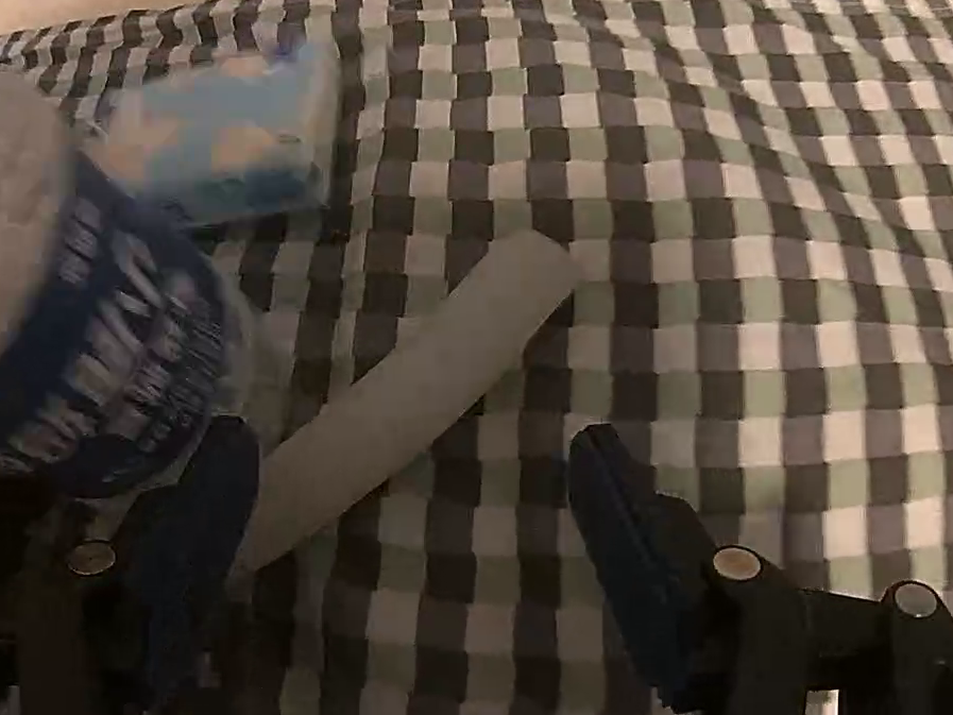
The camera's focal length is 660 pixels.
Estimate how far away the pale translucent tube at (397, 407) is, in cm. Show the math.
Actual size ~ 1.8 cm
Edges: (365, 374), (431, 442)
Size in pixels = sqrt((431 - 365)**2 + (442 - 374)**2) = 95 px
Distance from the camera = focal length * actual size / size in pixels = 660 * 1.8 / 95 = 12.5 cm
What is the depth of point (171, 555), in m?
0.073
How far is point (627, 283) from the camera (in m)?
0.139
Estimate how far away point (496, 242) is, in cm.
14.9
